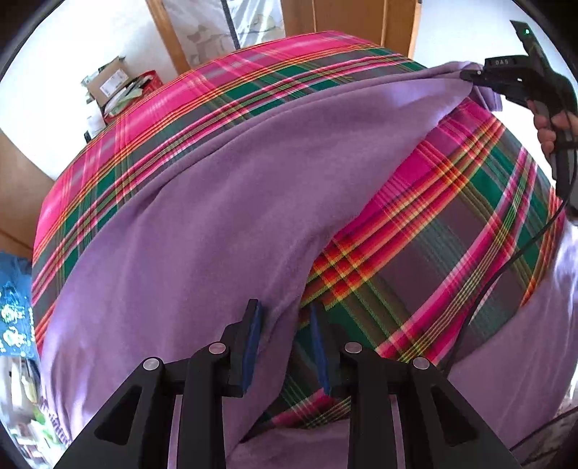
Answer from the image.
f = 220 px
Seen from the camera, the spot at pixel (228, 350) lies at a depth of 3.0 inches.
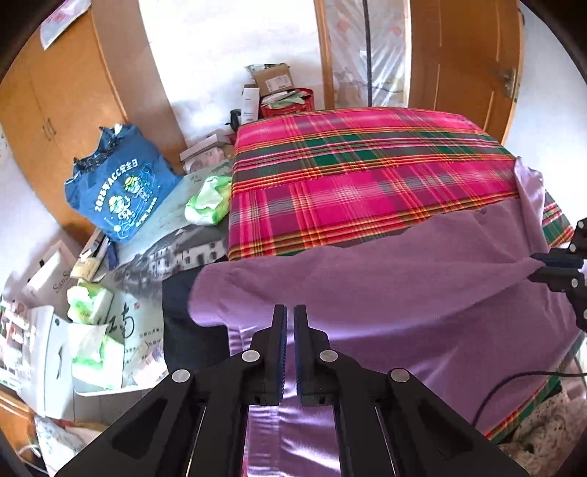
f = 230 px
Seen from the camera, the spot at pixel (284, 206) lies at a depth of 12.3 inches.
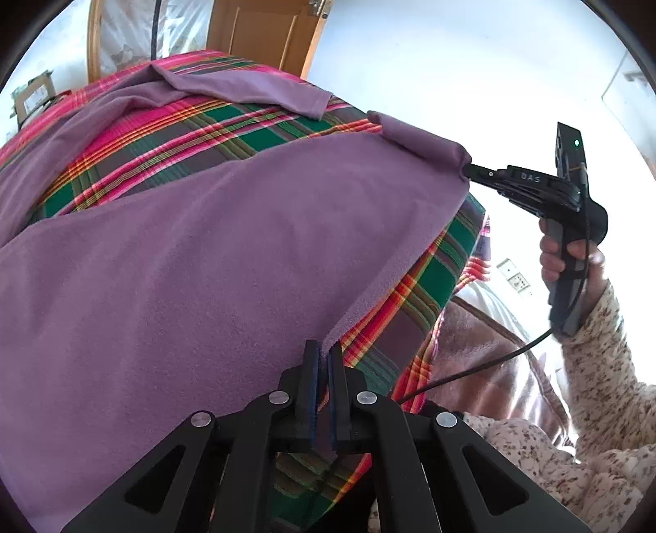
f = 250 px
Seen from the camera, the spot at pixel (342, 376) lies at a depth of 3.7 inches.
